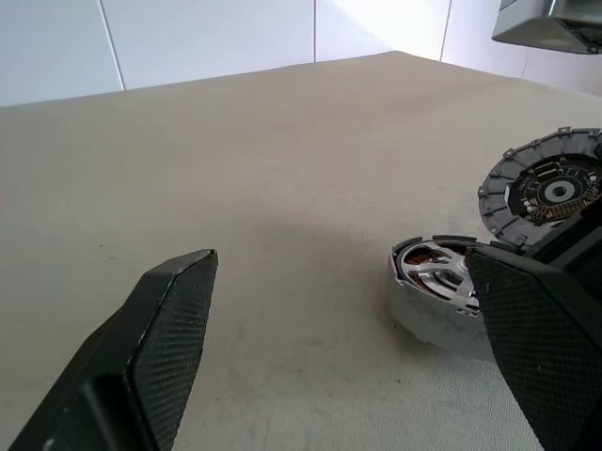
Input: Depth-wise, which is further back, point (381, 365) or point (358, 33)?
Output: point (358, 33)
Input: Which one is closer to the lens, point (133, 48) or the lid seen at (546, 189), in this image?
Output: lid seen at (546, 189)
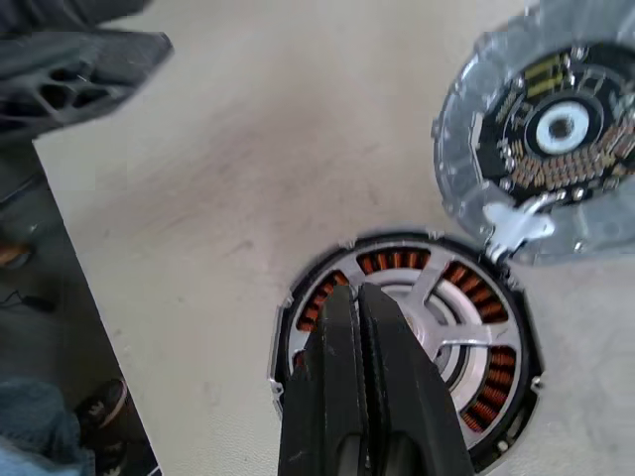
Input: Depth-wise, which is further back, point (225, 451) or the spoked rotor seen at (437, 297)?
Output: point (225, 451)
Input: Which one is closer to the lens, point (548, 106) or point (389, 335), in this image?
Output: point (389, 335)
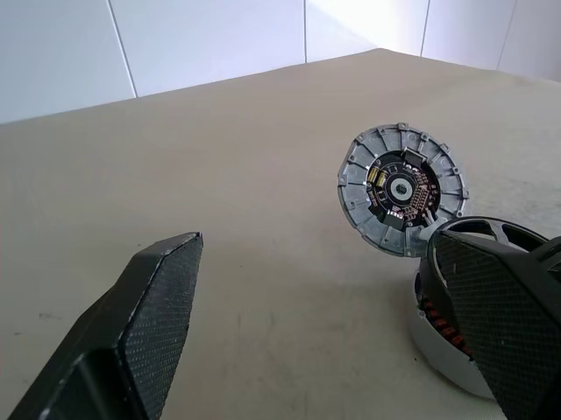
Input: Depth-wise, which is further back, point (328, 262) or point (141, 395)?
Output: point (328, 262)
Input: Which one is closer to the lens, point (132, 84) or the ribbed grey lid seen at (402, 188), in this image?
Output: ribbed grey lid seen at (402, 188)
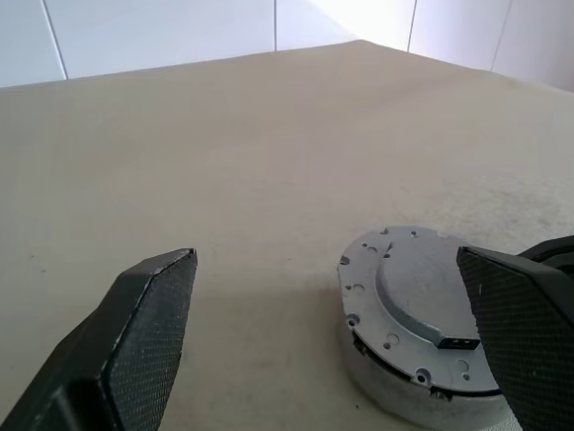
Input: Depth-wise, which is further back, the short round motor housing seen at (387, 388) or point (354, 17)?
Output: point (354, 17)
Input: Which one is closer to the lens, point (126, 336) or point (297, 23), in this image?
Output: point (126, 336)
